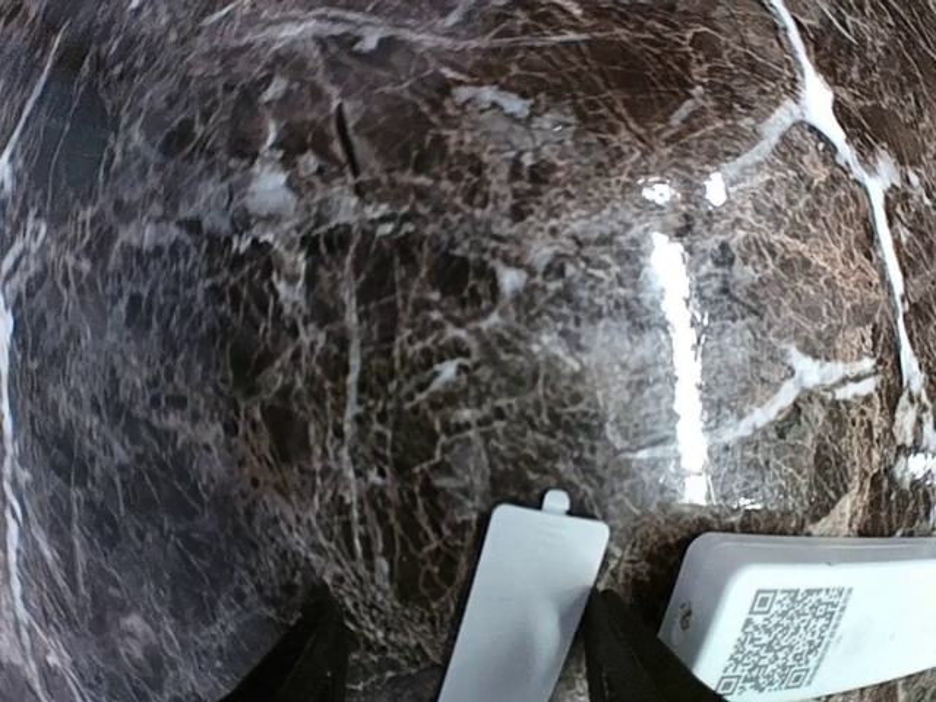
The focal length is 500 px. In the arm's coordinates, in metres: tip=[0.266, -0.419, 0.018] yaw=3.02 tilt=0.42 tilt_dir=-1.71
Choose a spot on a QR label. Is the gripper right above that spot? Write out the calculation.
QR label: at (791, 625)
Where the gripper would land: (467, 615)
Error right in the image ≈ 0.064 m
Error up in the image ≈ -0.001 m
Image right, in the arm's axes = (cos(yaw), sin(yaw)) = (cos(3.02), sin(3.02)) = (-0.993, 0.121)
Image up, in the arm's axes = (-sin(yaw), cos(yaw)) = (-0.121, -0.993)
Move = error right · image right + error up · image up = 0.064 · (-0.993, 0.121) + (-0.001) · (-0.121, -0.993) = (-0.063, 0.009) m
Goal = tip + move = (0.266, -0.419) + (-0.063, 0.009) = (0.203, -0.410) m
Length of the move = √((-0.063)² + 0.009²) = 0.064 m
Lined up (within 0.02 m)? 0.064 ≥ 0.02, so no
